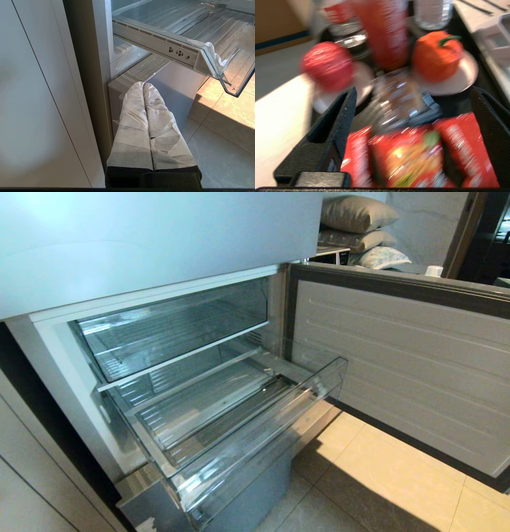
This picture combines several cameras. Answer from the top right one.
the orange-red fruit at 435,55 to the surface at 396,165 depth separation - 4.3 centimetres.
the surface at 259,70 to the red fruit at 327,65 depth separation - 18.3 centimetres.
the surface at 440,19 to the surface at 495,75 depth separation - 6.3 centimetres.
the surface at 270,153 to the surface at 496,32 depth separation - 5.5 centimetres.
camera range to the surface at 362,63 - 32.9 centimetres.
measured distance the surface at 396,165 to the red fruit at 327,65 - 16.6 centimetres.
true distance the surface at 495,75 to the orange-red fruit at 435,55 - 10.8 centimetres.
